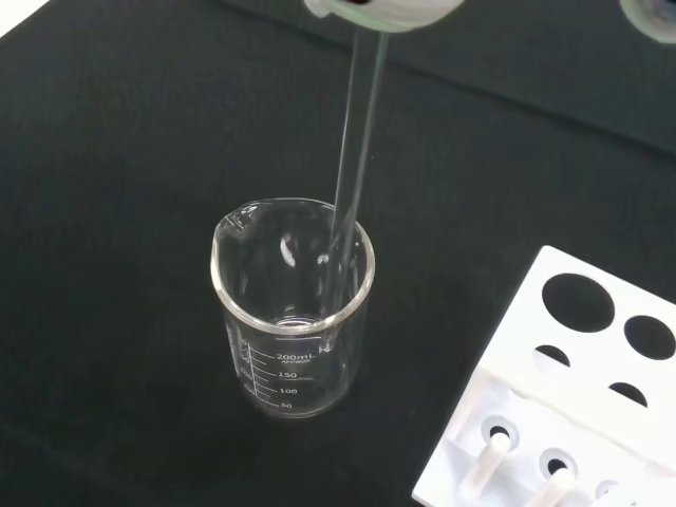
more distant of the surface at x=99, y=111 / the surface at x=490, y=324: the surface at x=99, y=111
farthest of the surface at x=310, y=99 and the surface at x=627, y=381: the surface at x=310, y=99
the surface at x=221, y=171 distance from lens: 16.9 inches
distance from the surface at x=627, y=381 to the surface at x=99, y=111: 14.8 inches
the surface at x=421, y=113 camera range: 18.5 inches
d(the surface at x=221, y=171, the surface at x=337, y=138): 3.3 inches
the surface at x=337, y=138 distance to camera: 17.8 inches
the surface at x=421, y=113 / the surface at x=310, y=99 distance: 3.2 inches
